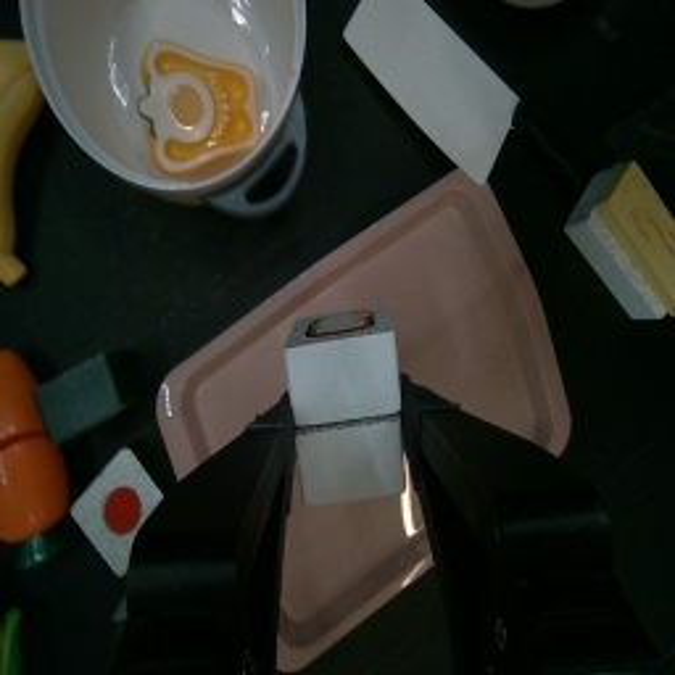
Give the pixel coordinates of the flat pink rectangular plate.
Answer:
(502,317)

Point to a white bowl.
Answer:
(164, 101)

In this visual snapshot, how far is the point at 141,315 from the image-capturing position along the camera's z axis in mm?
212

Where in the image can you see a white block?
(436, 75)
